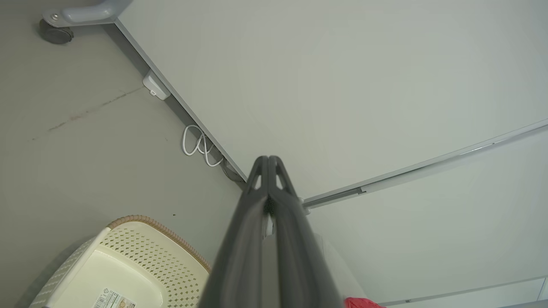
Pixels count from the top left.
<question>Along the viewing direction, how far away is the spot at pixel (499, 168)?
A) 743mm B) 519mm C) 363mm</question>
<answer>A) 743mm</answer>
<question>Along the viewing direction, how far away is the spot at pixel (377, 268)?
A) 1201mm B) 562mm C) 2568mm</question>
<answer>A) 1201mm</answer>
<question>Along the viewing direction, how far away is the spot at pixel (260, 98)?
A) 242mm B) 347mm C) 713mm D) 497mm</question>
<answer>C) 713mm</answer>
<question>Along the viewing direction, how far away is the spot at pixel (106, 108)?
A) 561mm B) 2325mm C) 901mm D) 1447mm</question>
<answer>A) 561mm</answer>
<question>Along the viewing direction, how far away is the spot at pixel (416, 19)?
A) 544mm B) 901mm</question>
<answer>A) 544mm</answer>
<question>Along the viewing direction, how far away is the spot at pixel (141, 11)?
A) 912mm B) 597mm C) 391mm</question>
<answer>B) 597mm</answer>
